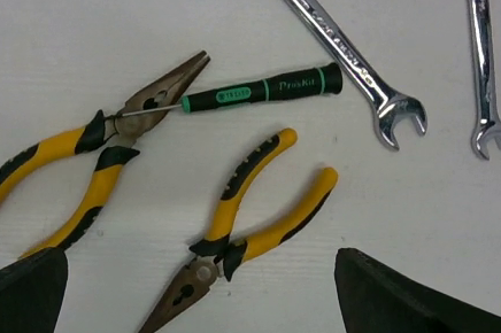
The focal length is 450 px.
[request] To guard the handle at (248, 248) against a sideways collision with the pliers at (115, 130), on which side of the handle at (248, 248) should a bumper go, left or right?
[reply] left
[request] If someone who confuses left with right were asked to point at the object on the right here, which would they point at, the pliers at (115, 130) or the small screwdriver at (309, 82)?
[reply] the pliers
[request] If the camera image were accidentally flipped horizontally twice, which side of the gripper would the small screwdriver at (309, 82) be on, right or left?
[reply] right
